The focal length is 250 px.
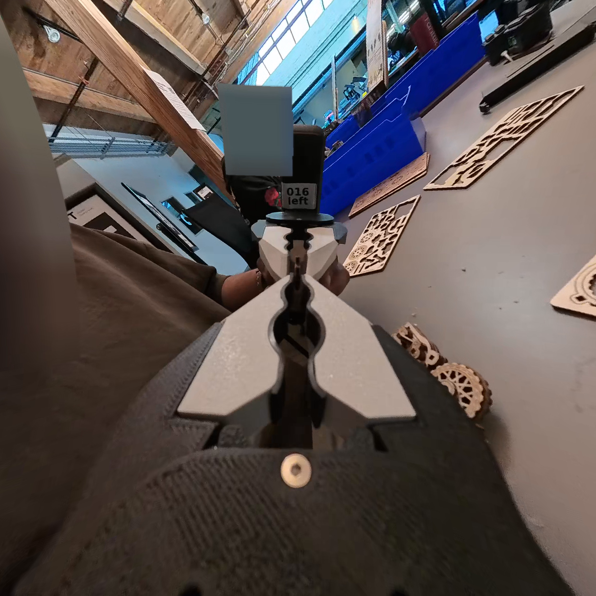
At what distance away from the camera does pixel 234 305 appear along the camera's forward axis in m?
0.434

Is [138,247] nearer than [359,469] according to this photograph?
No

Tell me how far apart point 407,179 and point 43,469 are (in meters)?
0.563

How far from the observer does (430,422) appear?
2.47 inches

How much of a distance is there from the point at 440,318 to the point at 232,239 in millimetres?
1297

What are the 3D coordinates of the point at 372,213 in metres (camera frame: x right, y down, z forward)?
(0.143, -0.162, 0.482)

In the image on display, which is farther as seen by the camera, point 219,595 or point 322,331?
point 322,331

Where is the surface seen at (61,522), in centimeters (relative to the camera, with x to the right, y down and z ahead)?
(-12.6, 12.0, 13.4)

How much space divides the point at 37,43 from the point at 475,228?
4.525 metres

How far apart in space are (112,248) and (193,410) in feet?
1.127

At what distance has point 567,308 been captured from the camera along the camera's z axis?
147 millimetres

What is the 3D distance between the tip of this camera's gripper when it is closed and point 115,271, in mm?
265

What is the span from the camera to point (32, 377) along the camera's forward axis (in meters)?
0.172

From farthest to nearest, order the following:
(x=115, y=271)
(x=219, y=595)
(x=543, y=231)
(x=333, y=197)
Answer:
(x=333, y=197)
(x=115, y=271)
(x=543, y=231)
(x=219, y=595)

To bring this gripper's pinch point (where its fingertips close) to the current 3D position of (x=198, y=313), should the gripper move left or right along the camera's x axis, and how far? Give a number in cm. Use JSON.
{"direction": "left", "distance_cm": 13.2}

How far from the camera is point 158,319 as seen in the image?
273 millimetres

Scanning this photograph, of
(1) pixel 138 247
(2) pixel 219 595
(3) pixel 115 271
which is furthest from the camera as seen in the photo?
(1) pixel 138 247

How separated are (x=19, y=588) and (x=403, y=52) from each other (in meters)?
5.559

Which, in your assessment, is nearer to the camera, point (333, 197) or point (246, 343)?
point (246, 343)

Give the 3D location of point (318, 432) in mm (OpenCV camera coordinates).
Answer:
(18, 114, 211)

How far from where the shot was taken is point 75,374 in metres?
0.189

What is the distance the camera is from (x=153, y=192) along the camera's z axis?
4462 millimetres

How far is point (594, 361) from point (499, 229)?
146 mm

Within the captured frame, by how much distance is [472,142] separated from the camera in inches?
15.50

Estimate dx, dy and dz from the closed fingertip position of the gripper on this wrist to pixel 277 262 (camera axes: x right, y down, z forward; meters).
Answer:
(-0.014, -0.010, 0.018)

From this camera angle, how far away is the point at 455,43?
694mm

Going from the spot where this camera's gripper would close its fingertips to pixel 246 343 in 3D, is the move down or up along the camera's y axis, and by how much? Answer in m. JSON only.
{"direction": "down", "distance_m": 0.030}
